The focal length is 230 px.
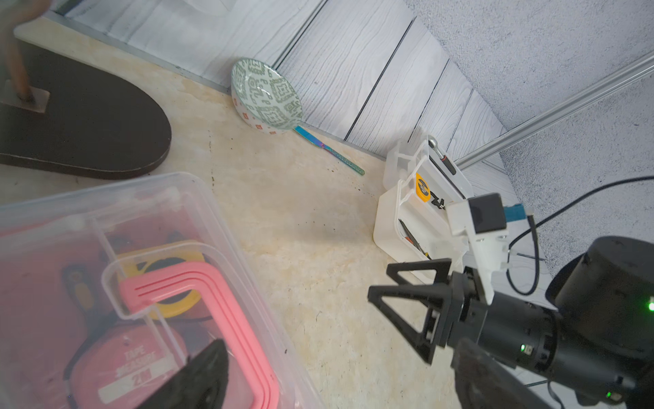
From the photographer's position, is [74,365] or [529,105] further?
[529,105]

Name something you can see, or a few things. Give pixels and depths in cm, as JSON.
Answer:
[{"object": "iridescent knife", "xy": [337, 154], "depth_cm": 51.2}]

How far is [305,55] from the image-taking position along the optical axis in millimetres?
385

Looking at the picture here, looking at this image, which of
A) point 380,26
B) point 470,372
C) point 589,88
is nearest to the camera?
point 470,372

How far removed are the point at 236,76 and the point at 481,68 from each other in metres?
0.490

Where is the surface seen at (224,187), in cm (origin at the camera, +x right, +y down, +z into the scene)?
(-15.4, -3.6, 32.3)

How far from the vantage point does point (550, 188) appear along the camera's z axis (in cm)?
62.4

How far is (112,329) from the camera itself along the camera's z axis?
20.6 cm

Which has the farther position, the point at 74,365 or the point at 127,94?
the point at 127,94

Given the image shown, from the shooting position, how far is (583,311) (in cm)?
15.7

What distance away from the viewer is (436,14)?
0.386 metres

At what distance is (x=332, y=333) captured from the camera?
0.358 metres

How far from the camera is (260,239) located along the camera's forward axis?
1.090 ft

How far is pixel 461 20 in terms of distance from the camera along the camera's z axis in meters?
0.400

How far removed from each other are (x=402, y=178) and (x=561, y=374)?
0.415 metres

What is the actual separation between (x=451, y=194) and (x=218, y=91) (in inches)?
22.30

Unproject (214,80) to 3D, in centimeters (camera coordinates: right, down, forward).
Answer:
(-19.3, -20.4, 37.1)

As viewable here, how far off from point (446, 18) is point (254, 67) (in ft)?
1.101
